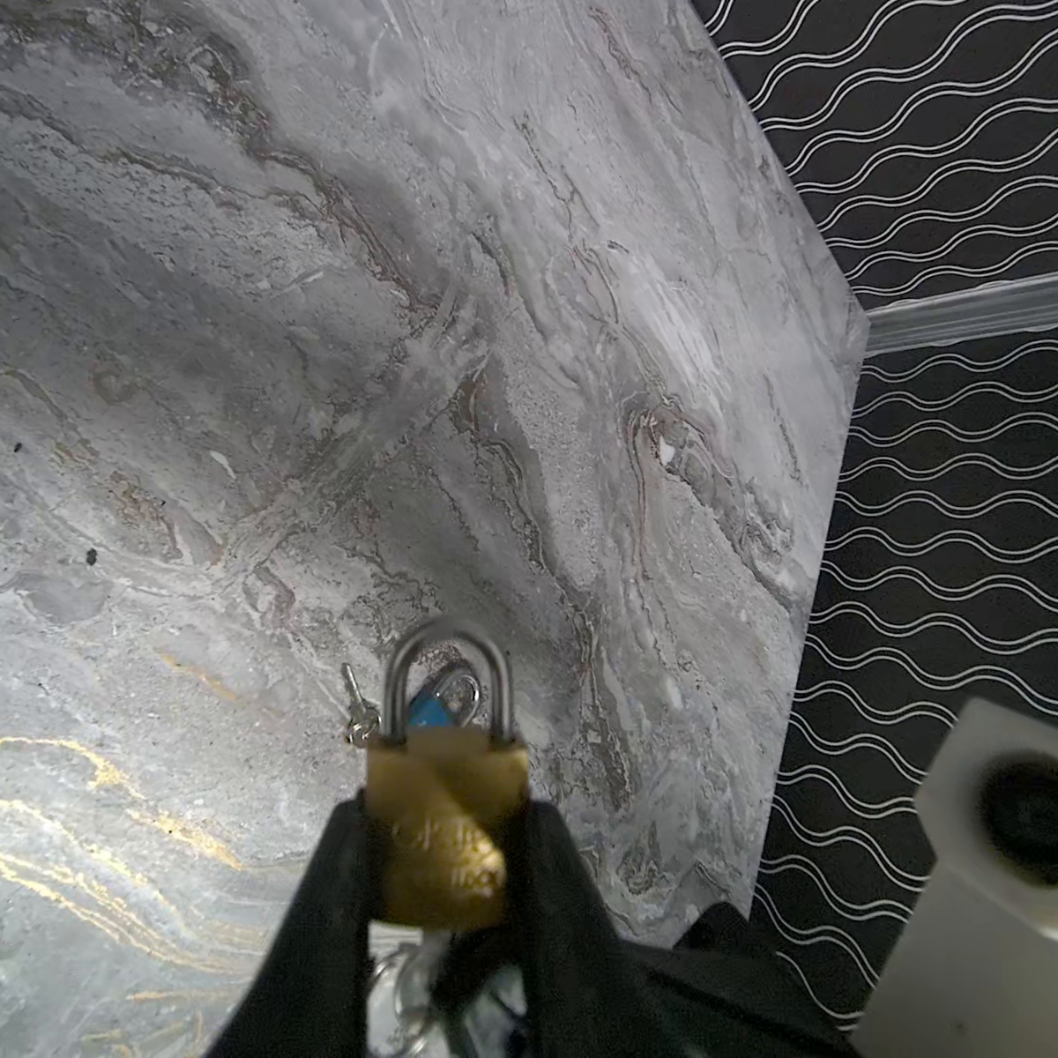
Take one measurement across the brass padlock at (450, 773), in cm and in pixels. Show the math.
Actual size ≈ 2.4 cm
Edge pixels: (367, 768), (528, 779)
Size in the image = sqrt((528 - 367)^2 + (779 - 768)^2) = 161 px
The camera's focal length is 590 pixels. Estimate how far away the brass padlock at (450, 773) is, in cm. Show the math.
Depth = focal length * actual size / size in the image = 590 * 2.4 / 161 = 8.8 cm
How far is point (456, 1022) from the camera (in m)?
0.078
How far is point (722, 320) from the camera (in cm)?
50.1
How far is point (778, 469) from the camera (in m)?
0.563
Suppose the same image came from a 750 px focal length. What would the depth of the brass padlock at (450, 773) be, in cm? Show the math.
Depth = focal length * actual size / size in the image = 750 * 2.4 / 161 = 11.2 cm
